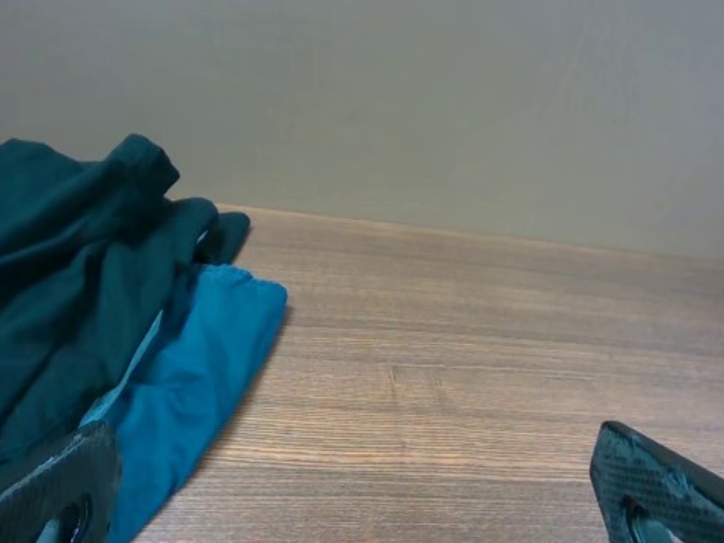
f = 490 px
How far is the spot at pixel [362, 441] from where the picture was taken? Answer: 317 millimetres
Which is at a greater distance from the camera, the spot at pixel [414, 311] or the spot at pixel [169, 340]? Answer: the spot at pixel [414, 311]
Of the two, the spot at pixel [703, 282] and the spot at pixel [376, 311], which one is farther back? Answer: the spot at pixel [703, 282]
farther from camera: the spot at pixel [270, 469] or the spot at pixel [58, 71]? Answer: the spot at pixel [58, 71]
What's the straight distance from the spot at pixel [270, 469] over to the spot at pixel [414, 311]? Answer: 217 millimetres
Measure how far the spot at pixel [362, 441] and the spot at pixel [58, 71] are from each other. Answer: 495 millimetres
